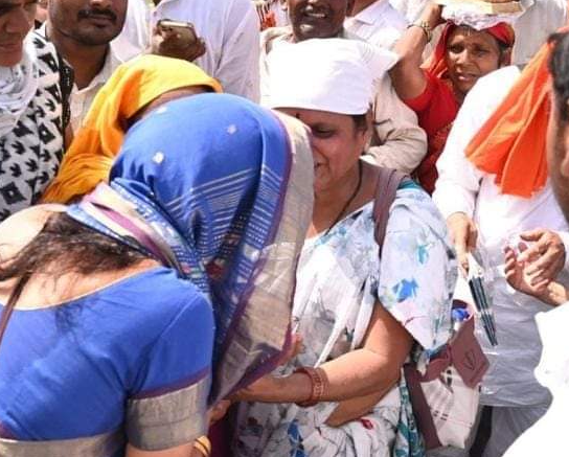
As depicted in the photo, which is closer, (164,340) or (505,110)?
(164,340)

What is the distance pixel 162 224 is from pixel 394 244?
0.84 m

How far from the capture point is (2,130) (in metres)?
2.12

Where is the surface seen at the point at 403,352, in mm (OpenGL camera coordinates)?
(294, -306, -2244)

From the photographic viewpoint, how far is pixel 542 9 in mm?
3956

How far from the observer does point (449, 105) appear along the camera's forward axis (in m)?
3.44

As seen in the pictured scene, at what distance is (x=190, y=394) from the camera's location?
1.54 metres

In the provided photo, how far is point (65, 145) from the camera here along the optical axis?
243 cm

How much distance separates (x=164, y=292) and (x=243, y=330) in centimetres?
33

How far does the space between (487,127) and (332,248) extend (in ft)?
2.56

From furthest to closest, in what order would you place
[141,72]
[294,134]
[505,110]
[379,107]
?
[379,107], [505,110], [141,72], [294,134]

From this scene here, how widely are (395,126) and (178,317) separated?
1975mm

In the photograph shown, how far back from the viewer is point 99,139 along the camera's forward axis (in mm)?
2172

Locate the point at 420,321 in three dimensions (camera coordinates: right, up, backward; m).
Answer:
(0.33, -0.23, -2.21)

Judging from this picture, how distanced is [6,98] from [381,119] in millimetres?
1546

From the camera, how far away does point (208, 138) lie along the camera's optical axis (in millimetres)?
1619

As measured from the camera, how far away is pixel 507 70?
2903 millimetres

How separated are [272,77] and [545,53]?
769mm

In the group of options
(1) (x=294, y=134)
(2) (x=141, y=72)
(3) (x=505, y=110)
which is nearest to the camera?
(1) (x=294, y=134)

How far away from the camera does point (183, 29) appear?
2921mm

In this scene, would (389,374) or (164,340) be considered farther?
(389,374)

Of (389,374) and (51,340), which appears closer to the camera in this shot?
(51,340)

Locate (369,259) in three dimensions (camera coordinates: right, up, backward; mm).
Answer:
(214, -78, -2261)
